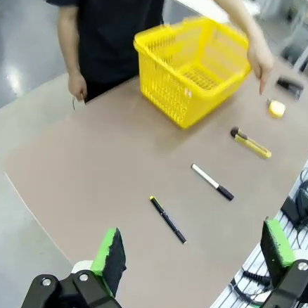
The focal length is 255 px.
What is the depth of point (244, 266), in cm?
69.1
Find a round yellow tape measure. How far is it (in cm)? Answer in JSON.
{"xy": [276, 107], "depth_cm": 84.9}
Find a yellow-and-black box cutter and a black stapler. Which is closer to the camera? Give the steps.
Yellow-and-black box cutter: at (250, 142), depth ≈ 74.5 cm
Black stapler: at (291, 86), depth ≈ 94.5 cm
Compare the depths: 74.5 < 94.5
Closer: yellow-and-black box cutter
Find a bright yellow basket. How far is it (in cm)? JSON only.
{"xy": [190, 67], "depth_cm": 87.4}
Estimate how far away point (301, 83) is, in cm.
103.8
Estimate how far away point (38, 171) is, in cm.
55.3
